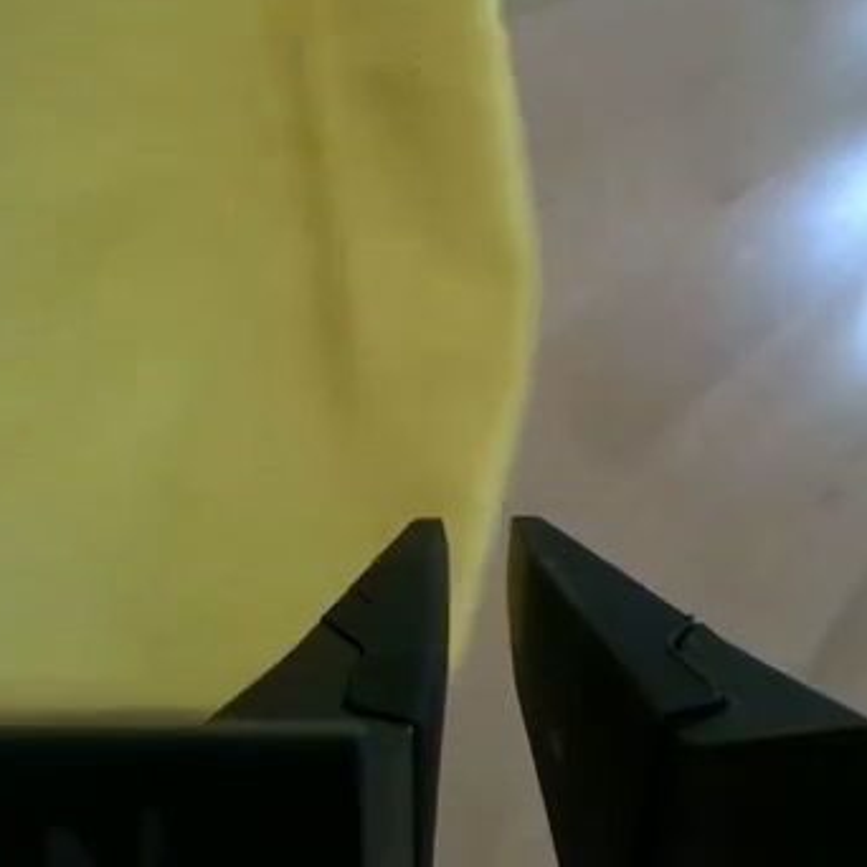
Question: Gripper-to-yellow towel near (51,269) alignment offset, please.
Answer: 88 mm to the left, 23 mm up

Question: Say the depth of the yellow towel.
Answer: 189 mm

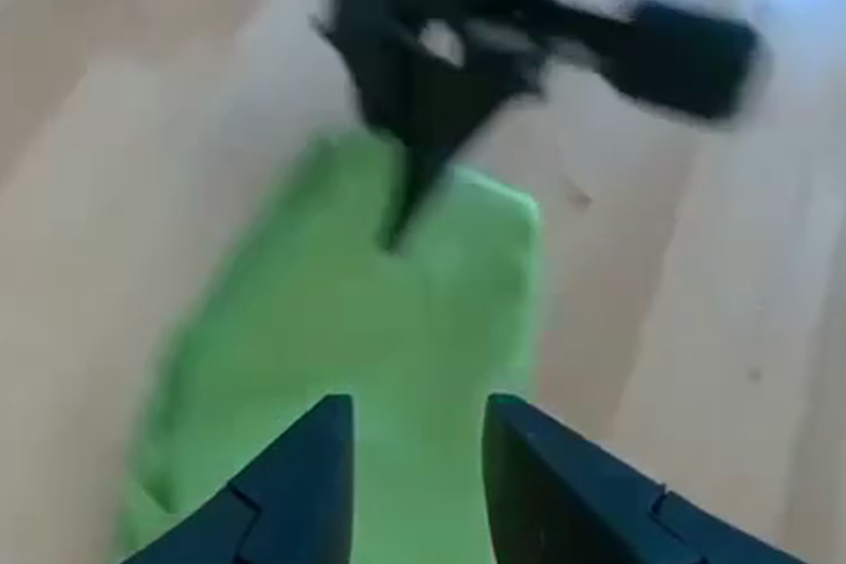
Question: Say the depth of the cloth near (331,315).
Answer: 320 mm

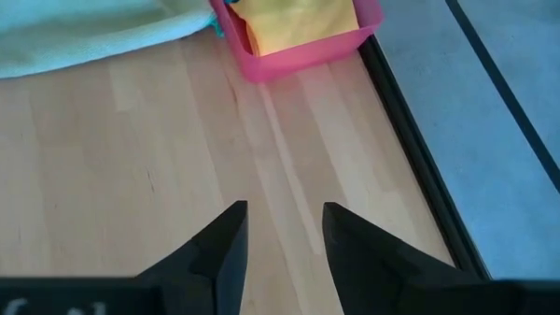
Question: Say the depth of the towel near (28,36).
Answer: 361 mm

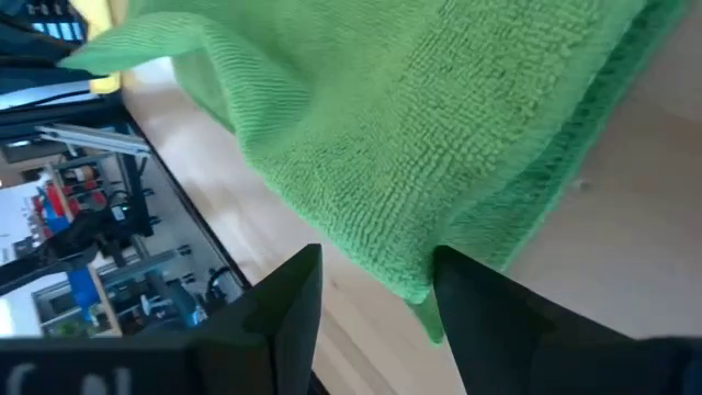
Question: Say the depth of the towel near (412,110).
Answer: 111 mm

